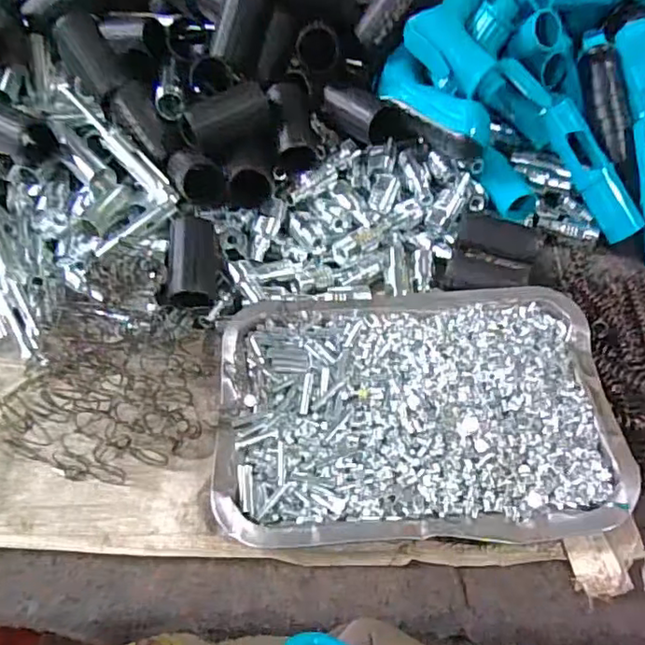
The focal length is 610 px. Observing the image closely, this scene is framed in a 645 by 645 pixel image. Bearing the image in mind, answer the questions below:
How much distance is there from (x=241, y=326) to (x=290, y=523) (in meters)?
0.15

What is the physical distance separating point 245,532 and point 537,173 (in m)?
0.39

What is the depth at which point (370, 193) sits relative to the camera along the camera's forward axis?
20.57 inches

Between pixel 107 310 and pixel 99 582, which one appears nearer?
pixel 99 582

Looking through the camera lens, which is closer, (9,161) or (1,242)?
(1,242)

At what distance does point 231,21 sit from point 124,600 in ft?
1.43

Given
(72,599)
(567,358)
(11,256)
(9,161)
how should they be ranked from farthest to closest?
(9,161)
(11,256)
(567,358)
(72,599)

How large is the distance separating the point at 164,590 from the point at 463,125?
0.40m

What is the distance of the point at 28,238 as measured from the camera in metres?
0.49

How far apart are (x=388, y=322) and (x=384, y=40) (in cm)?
24.1

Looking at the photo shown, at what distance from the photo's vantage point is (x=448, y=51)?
487 mm

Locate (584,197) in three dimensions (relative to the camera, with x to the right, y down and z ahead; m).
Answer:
(0.220, -0.103, 0.513)

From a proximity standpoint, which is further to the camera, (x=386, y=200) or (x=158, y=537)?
(x=386, y=200)

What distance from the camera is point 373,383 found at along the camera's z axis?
0.40m

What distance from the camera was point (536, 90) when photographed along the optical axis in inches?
20.29

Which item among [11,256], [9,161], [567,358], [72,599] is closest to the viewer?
[72,599]

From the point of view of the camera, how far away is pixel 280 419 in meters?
0.39

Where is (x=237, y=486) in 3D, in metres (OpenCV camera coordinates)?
(-0.051, 0.099, 0.356)

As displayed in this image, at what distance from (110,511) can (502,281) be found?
1.043ft

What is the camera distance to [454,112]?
49.7 cm

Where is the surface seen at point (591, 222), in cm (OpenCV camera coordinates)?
(23.1, -8.4, 52.4)

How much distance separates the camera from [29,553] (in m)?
0.35

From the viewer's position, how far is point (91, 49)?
1.668ft
